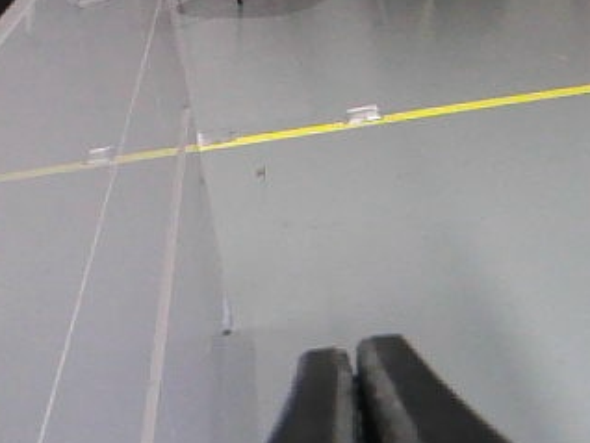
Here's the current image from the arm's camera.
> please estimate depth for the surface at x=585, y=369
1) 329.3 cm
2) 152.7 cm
2) 152.7 cm
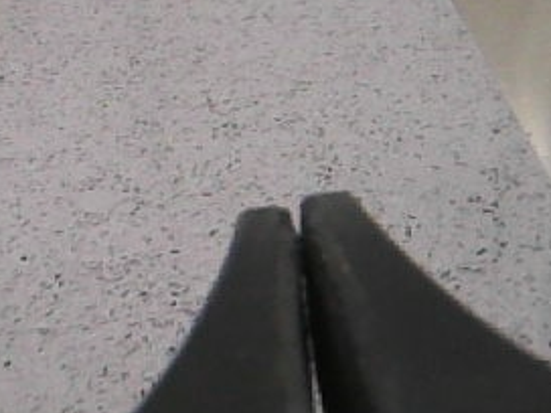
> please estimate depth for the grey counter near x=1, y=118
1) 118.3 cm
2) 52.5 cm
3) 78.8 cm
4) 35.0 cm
4) 35.0 cm
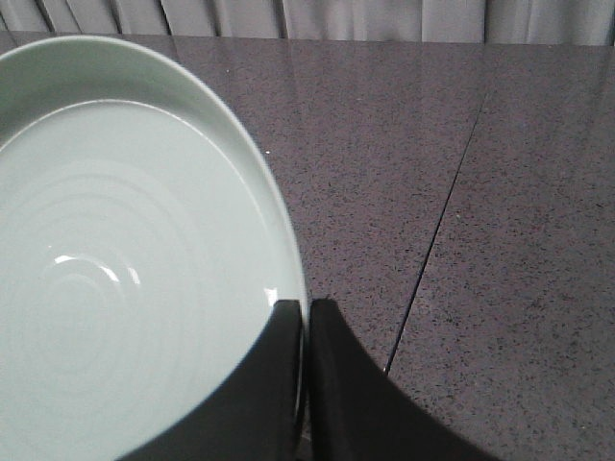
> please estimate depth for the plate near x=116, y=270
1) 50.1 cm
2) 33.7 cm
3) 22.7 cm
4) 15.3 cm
4) 15.3 cm
